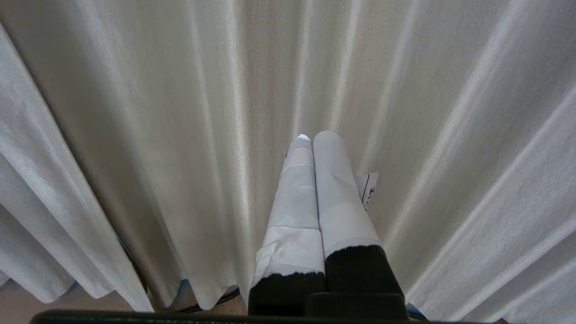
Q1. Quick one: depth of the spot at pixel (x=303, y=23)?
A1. About 458 millimeters.

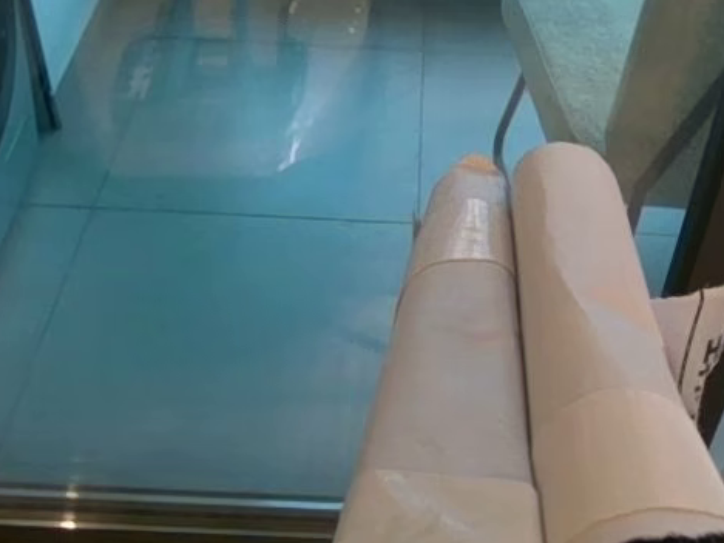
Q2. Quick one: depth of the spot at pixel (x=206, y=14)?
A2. About 793 millimeters.

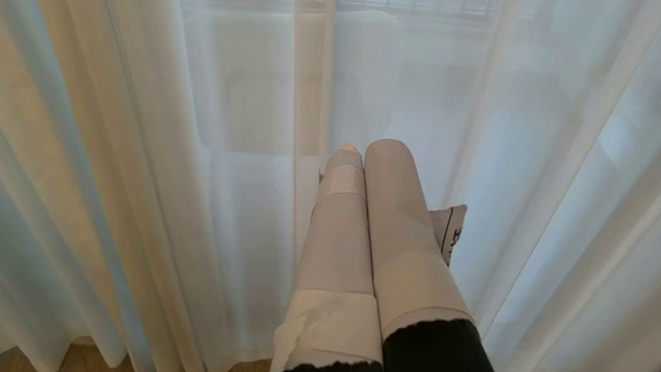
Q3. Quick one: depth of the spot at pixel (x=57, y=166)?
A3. About 656 millimeters.

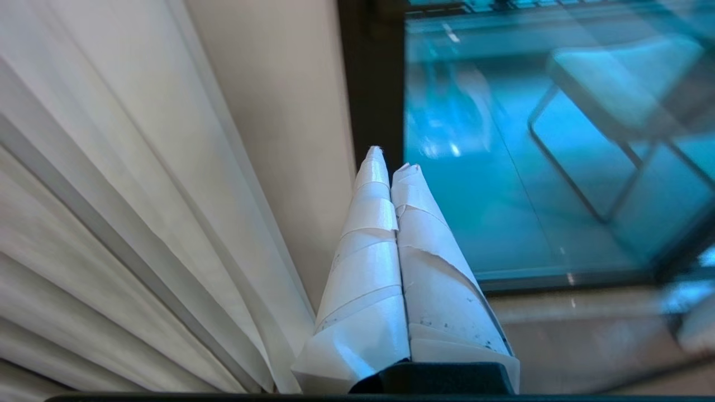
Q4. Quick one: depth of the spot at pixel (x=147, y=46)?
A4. About 340 millimeters.

